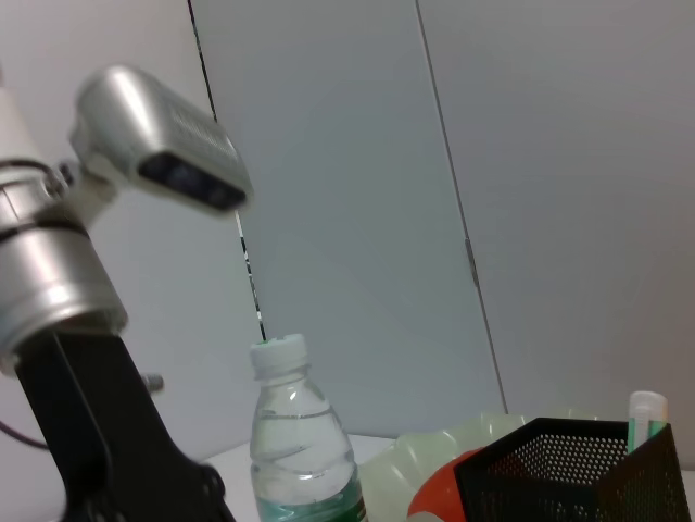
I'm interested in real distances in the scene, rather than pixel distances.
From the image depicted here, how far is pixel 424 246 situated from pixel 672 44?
0.298 metres

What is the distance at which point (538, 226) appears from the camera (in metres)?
0.582

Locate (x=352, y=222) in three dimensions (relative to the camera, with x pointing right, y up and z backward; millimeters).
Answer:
(-3, 47, -765)

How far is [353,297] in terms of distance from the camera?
2.591 feet

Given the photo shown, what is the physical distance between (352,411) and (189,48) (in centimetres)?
55.2

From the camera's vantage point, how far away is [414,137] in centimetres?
67.1

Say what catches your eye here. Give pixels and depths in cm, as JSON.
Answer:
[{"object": "bottle", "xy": [299, 458], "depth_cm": 35.4}]

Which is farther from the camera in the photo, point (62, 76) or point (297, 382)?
point (62, 76)

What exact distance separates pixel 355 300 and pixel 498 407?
217mm

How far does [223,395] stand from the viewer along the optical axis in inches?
35.85

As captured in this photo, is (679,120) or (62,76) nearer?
(679,120)

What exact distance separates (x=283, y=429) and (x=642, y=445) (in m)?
0.178

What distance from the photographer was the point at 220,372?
0.912 m

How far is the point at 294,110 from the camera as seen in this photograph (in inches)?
31.76

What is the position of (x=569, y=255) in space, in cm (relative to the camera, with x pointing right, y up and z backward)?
(18.4, 0.6, -56.5)

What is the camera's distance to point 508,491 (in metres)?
0.282

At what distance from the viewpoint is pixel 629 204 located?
518mm

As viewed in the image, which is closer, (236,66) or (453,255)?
(453,255)
